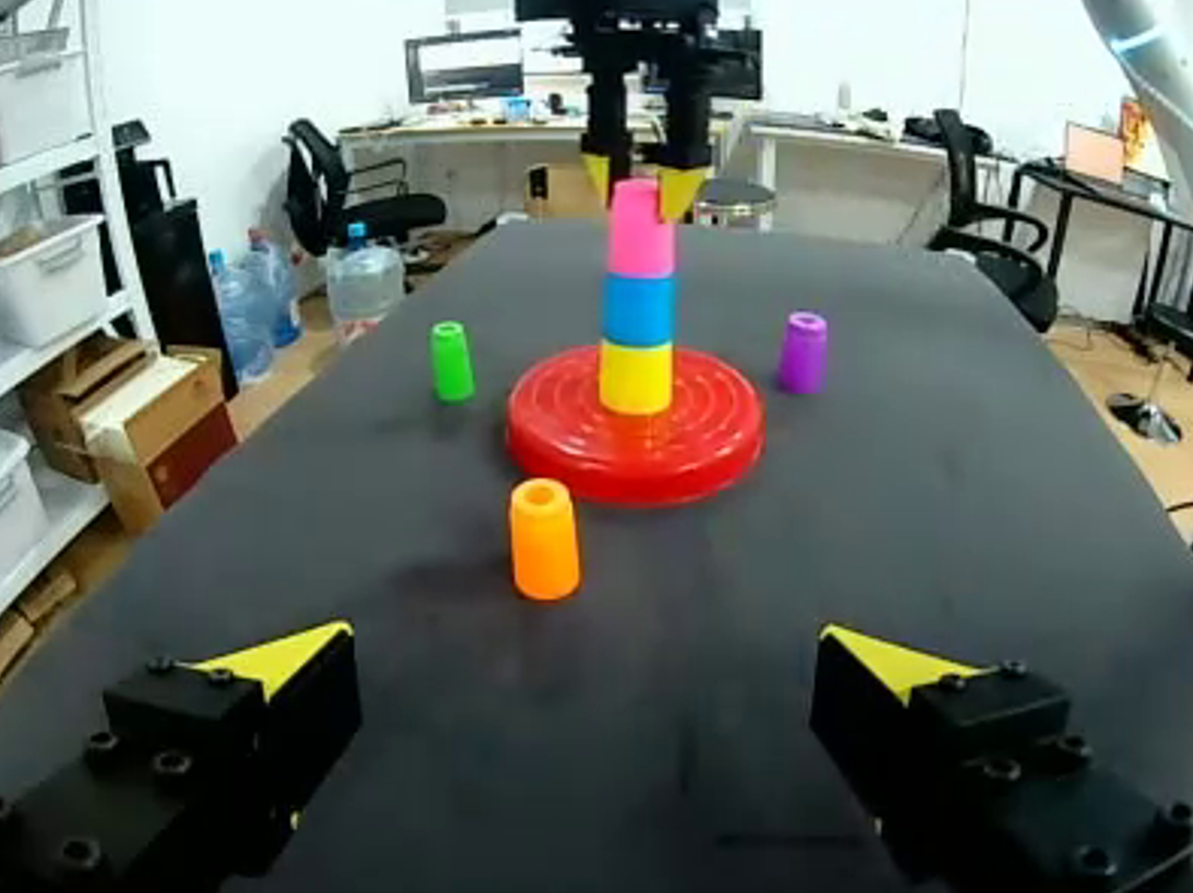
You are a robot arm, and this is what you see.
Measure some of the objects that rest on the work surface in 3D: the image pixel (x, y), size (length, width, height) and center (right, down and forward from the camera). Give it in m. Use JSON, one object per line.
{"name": "orange cup", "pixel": [546, 564], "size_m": [0.030, 0.026, 0.053], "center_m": [-0.024, 0.048, 0.304]}

